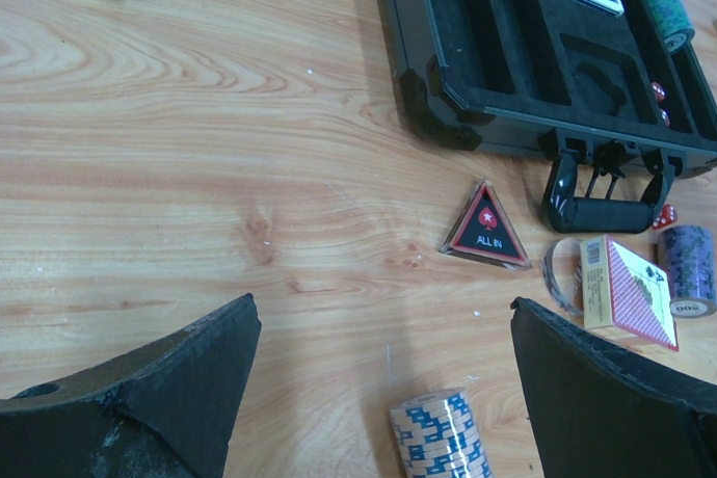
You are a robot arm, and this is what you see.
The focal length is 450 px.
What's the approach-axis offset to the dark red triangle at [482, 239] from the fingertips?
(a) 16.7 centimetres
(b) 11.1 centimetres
(b) 11.1 centimetres
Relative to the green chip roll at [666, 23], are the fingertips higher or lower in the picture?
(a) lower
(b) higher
(a) lower
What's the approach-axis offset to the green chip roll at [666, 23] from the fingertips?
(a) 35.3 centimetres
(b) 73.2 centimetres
(a) 35.3 centimetres
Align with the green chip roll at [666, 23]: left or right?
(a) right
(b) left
(a) right
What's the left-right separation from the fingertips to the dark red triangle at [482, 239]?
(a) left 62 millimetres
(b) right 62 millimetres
(b) right 62 millimetres
